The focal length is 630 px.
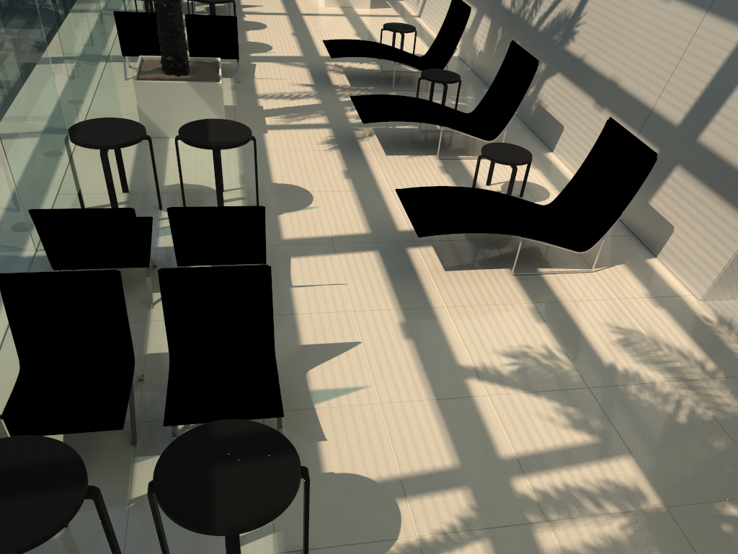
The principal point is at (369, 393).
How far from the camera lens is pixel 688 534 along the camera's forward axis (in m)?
3.85

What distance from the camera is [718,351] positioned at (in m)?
5.28

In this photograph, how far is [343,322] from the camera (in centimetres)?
517

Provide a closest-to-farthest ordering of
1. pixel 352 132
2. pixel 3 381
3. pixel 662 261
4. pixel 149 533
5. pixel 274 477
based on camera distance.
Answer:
pixel 274 477, pixel 149 533, pixel 3 381, pixel 662 261, pixel 352 132

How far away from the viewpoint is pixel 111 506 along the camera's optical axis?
368 centimetres

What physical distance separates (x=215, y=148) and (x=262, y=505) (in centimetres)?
409

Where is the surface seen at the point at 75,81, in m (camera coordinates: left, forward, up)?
(3.39, 7.26, 3.60)

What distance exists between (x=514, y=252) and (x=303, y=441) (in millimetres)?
3304

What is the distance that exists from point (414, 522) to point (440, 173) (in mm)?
5118

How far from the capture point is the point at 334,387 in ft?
15.0

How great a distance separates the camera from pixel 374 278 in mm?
5709

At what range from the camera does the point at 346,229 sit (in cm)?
634

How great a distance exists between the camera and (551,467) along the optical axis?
4.17 metres

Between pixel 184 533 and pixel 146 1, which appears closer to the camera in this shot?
pixel 184 533

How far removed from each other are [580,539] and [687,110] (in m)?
4.78

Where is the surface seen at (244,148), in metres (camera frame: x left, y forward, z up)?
(1.51, 7.61, 2.97)

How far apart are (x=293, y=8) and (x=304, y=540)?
43.4 feet

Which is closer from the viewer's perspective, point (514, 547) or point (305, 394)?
point (514, 547)

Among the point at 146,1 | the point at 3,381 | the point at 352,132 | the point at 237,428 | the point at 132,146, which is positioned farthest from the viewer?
the point at 146,1

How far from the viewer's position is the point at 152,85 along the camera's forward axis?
7.25 metres

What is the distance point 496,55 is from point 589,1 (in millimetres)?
2366

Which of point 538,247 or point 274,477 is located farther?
point 538,247

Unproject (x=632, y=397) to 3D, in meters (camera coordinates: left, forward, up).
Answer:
(-1.99, 4.75, -0.03)
